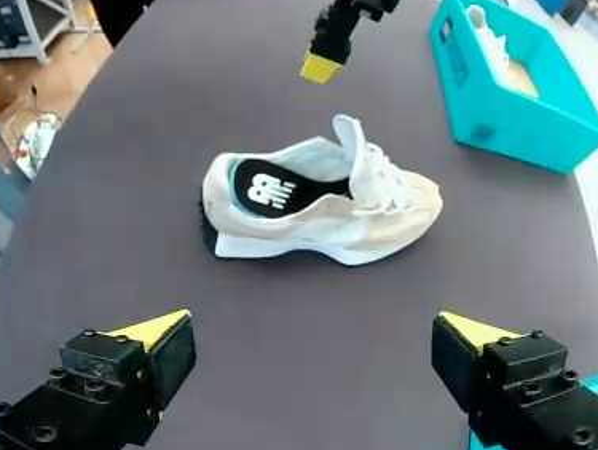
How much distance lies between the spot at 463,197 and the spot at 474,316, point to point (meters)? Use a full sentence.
Measured in 3D, the distance from the spot at 463,197 to the spot at 474,316 is 0.183 meters.
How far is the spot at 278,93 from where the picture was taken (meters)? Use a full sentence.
Along the camera's viewing axis, the spot at 278,93 is 0.503 meters out.
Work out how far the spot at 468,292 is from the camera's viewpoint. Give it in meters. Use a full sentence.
As far as I can tell, the spot at 468,292 is 0.402 meters from the camera.
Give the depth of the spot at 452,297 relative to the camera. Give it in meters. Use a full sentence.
The distance between the lens and the spot at 452,297 is 0.397 meters.
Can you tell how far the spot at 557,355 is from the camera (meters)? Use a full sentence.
Seen from the camera, the spot at 557,355 lies at a depth of 0.060 meters.
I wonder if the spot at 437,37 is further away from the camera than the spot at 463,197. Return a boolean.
true
